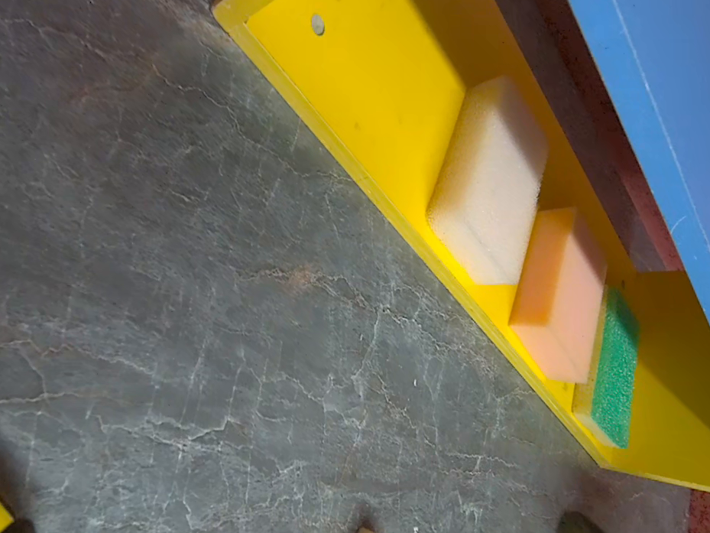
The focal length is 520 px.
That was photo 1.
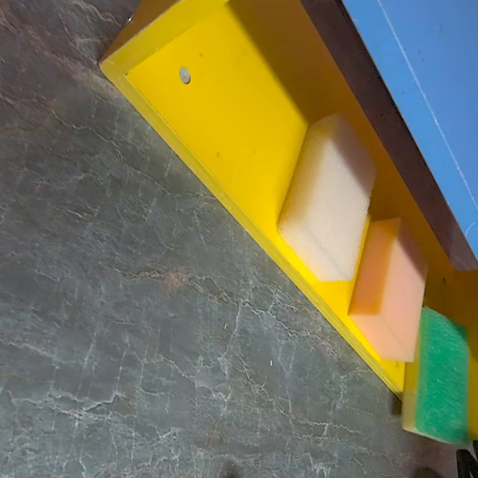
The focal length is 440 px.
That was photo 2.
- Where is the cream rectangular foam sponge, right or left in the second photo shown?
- Right.
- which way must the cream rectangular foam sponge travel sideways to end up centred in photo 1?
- Left.
